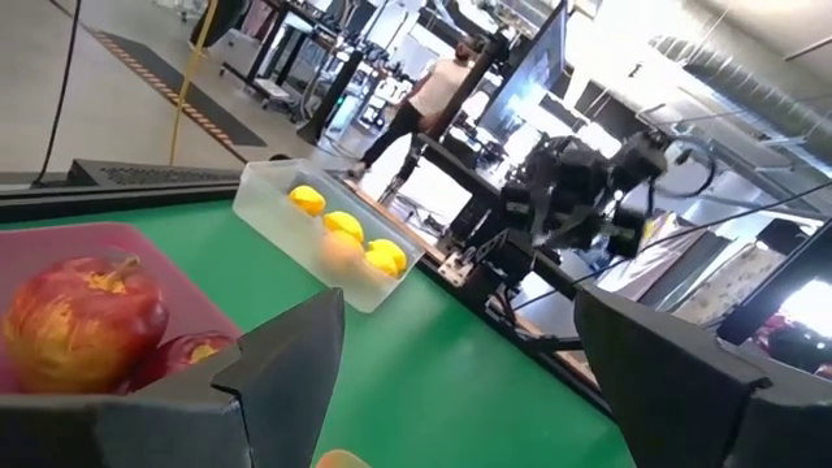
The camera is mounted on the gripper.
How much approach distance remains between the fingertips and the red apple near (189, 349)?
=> About 0.114 meters, forward only.
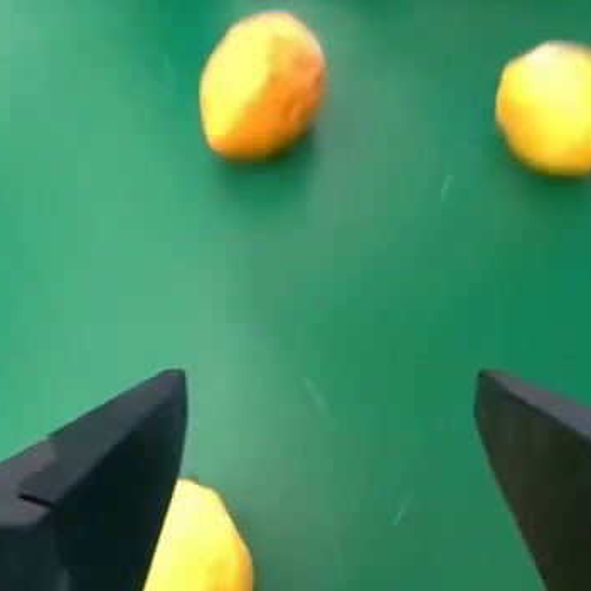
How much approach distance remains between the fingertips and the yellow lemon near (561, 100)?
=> About 0.186 meters, forward only.
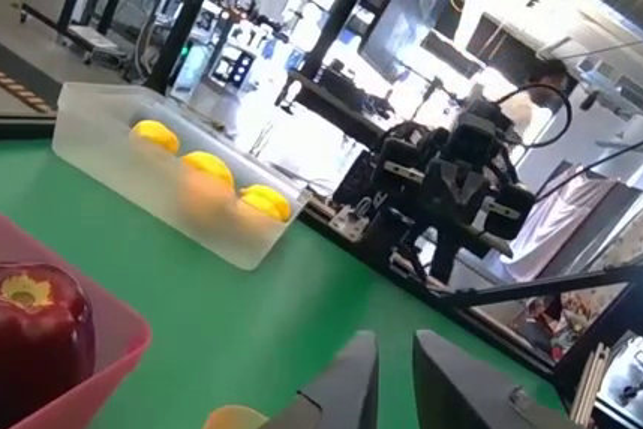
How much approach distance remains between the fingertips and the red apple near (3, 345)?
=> About 0.068 meters, forward only.
